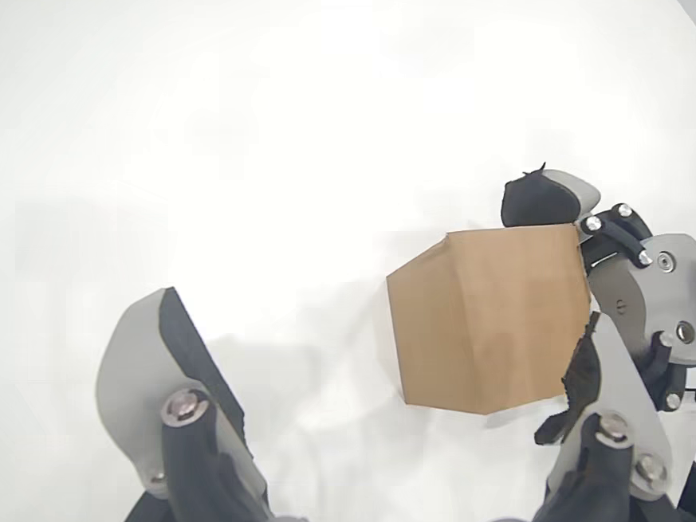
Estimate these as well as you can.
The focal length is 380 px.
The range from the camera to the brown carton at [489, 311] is 16.5 centimeters.
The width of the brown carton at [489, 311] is 10.5 centimeters.
